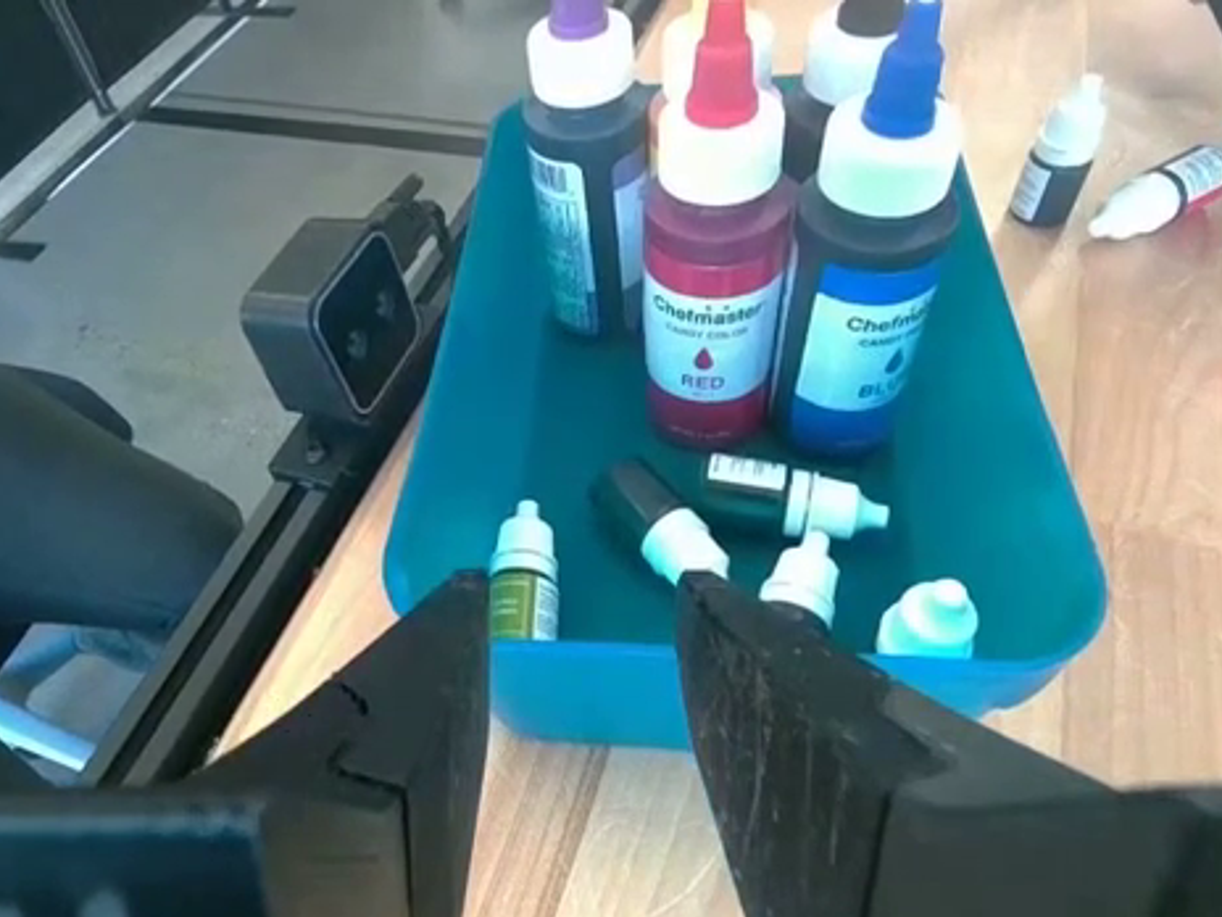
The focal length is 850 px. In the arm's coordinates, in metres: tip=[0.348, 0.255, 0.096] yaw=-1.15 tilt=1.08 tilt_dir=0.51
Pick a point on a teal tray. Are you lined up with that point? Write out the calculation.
Teal tray: at (620, 694)
Going straight down, the gripper lands at: (637, 860)
Gap right in the image ≈ 0.000 m
Gap up in the image ≈ 0.017 m
Image right, in the arm's axes = (cos(yaw), sin(yaw)) = (cos(-1.15), sin(-1.15)) = (0.408, -0.913)
Image up, in the arm's axes = (-sin(yaw), cos(yaw)) = (0.913, 0.408)
Move = gap right × image right + gap up × image up = 0.000 × (0.408, -0.913) + 0.017 × (0.913, 0.408) = (0.016, 0.007) m
Goal = tip + move = (0.348, 0.255) + (0.016, 0.007) = (0.364, 0.262) m
Distance to move = √(0.016² + 0.007²) = 0.017 m
Lined up (within 0.02 m)? 0.017 < 0.02, so yes
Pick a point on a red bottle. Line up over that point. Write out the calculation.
Red bottle: at (1165, 185)
Going straight down, the gripper lands at: (637, 860)
Gap right in the image ≈ 0.189 m
Gap up in the image ≈ 0.189 m
Image right, in the arm's axes = (cos(yaw), sin(yaw)) = (cos(-1.15), sin(-1.15)) = (0.408, -0.913)
Image up, in the arm's axes = (-sin(yaw), cos(yaw)) = (0.913, 0.408)
Move = gap right × image right + gap up × image up = 0.189 × (0.408, -0.913) + 0.189 × (0.913, 0.408) = (0.250, -0.095) m
Goal = tip + move = (0.348, 0.255) + (0.250, -0.095) = (0.598, 0.160) m
Distance to move = √(0.250² + (-0.095)²) = 0.267 m
Lined up before the move (within 0.02 m)? 0.267 ≥ 0.02, so no
